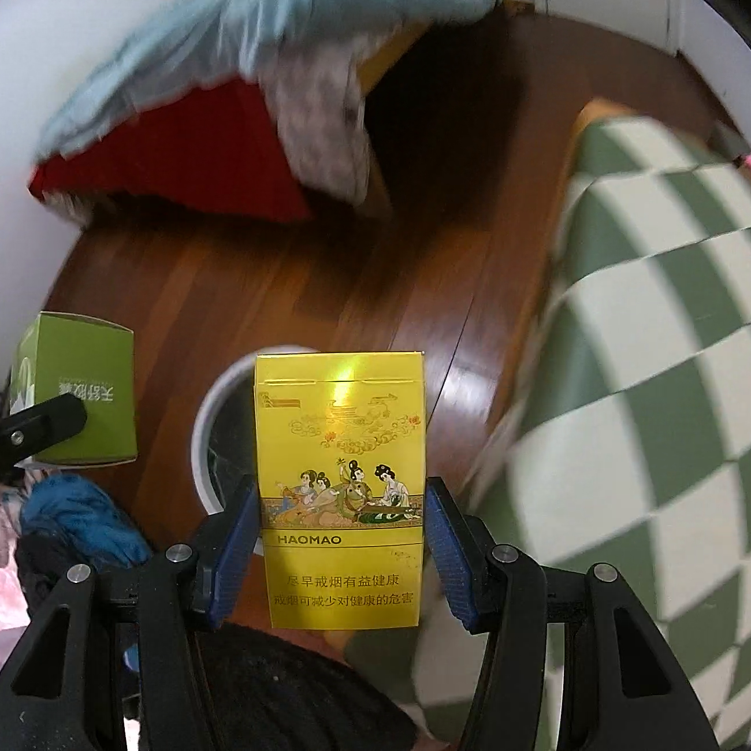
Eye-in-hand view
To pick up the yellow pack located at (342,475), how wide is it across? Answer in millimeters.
53 millimeters.
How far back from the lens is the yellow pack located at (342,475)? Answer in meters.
0.110 meters.
